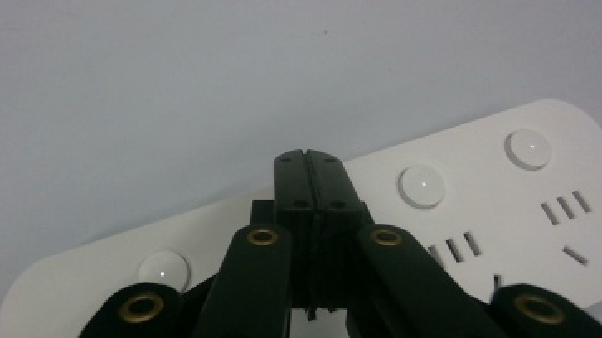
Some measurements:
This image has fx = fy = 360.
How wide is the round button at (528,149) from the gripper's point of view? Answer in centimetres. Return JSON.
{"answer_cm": 1.5}
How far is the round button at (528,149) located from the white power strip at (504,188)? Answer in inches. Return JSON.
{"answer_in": 0.7}
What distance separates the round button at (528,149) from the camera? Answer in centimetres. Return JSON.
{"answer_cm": 12.1}
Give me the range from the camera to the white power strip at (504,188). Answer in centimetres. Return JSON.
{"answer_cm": 11.8}
